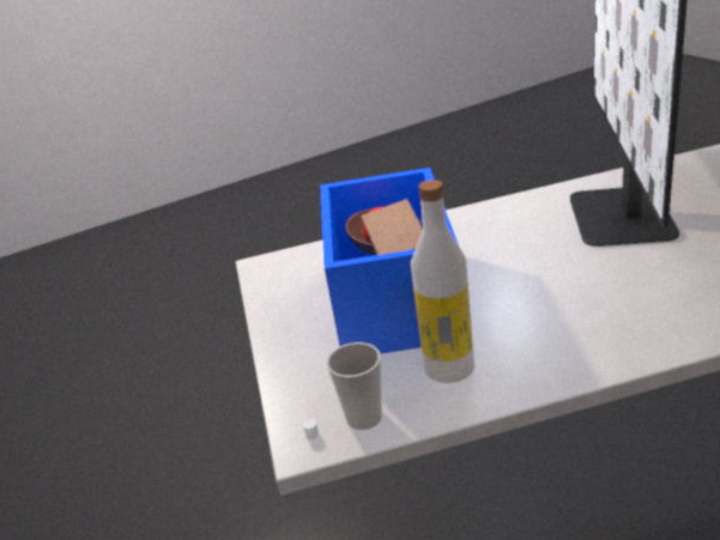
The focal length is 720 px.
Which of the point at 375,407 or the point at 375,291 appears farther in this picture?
the point at 375,291

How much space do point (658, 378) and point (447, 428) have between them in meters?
0.310

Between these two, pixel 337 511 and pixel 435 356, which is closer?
pixel 435 356

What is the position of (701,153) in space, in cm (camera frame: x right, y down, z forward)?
(74.6, -25.4, 158.6)

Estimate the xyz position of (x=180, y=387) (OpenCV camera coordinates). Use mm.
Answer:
(-551, 360, 2222)

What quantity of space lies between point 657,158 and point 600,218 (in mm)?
318

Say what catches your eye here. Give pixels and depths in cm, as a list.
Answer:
- bottle (441, 293): 97.9 cm
- monitor (636, 110): 118.7 cm
- cup (357, 388): 95.2 cm
- box (393, 228): 117.3 cm

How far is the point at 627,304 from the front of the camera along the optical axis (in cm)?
115.9

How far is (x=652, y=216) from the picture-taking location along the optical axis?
136.7cm

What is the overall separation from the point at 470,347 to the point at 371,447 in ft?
0.672

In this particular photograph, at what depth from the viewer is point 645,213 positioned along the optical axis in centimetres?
137.8

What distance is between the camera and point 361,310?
3.601 ft

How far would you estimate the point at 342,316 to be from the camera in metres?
1.101

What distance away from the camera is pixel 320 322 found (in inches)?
48.83

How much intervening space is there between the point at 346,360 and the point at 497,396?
0.219m

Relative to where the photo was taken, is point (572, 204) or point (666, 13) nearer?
point (666, 13)

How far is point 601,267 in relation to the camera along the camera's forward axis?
126.0 cm

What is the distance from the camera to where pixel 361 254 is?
137.6cm
